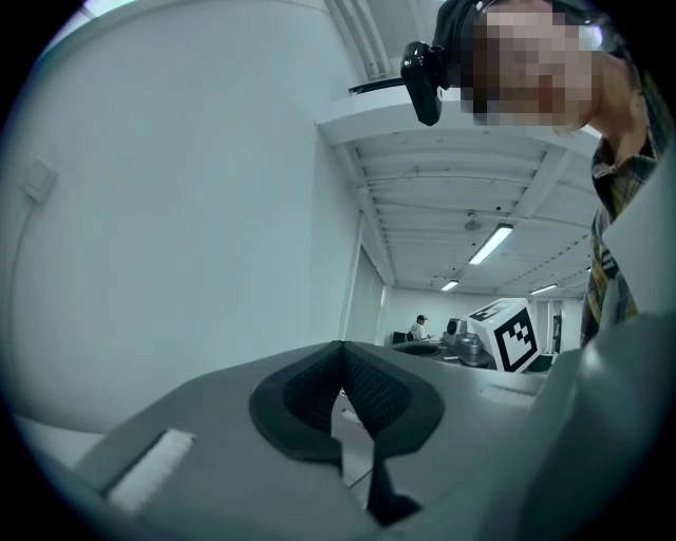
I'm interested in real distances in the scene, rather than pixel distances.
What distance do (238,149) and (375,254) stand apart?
2.636 meters

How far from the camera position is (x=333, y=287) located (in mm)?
1382

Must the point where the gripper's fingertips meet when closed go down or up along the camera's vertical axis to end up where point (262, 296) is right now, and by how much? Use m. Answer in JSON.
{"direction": "down", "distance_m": 0.081}

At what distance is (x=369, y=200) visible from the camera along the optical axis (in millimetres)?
1761

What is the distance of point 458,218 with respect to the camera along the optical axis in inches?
70.01

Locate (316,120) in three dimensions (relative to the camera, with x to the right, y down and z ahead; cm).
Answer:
(-16.5, -105.3, 89.7)

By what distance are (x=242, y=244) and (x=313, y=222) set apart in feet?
1.779

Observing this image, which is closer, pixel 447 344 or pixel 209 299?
pixel 447 344

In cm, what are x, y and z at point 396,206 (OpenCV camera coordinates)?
(74.0, -79.3, 192.4)

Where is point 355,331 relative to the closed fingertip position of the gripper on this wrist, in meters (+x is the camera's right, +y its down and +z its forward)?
(0.264, 1.028, 2.485)

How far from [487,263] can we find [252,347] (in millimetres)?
3953

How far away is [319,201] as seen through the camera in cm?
108.3

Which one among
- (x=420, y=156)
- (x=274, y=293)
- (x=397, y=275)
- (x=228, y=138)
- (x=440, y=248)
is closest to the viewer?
(x=228, y=138)

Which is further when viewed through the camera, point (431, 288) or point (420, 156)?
point (431, 288)

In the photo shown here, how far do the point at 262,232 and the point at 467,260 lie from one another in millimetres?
3636

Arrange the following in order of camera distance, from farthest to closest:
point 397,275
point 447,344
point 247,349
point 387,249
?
point 397,275 → point 387,249 → point 247,349 → point 447,344

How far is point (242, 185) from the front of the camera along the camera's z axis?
0.553 meters

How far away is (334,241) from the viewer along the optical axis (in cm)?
134.5

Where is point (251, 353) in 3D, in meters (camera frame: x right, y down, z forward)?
(-0.408, 0.400, 0.638)

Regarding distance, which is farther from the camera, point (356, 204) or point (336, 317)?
point (356, 204)

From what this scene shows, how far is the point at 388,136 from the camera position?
1107 mm

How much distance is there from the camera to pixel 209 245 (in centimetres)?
46.7

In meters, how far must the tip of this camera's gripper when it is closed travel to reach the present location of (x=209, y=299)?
0.598

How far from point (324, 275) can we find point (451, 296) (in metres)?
4.882

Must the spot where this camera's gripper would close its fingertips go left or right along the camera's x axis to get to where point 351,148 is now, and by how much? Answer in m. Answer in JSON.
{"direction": "right", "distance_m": 0.095}

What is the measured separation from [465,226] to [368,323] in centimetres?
268.6

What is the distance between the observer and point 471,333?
0.464ft
